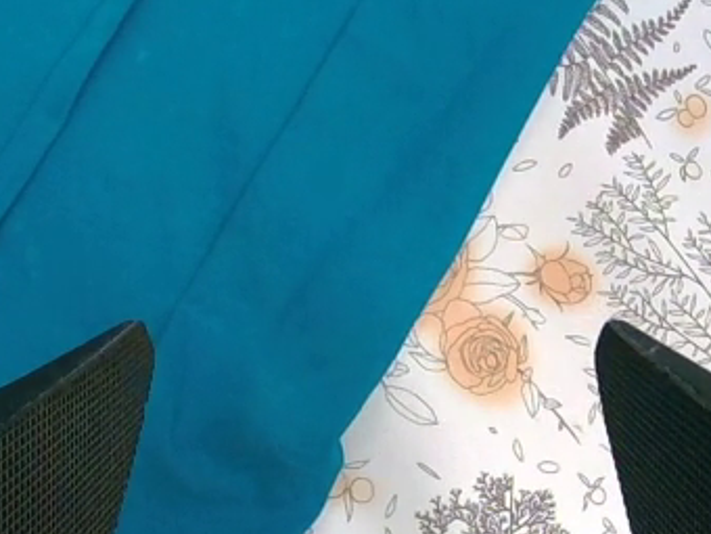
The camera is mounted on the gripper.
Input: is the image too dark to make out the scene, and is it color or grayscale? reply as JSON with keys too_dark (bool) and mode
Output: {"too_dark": false, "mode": "color"}
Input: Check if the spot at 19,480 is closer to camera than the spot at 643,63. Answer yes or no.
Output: Yes.
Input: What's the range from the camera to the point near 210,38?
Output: I'd say 0.285 meters.
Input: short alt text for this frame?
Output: Teal fabric on a floral-print cloth
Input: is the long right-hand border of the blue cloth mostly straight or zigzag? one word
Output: Straight
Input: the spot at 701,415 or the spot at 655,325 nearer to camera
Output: Looks like the spot at 701,415.
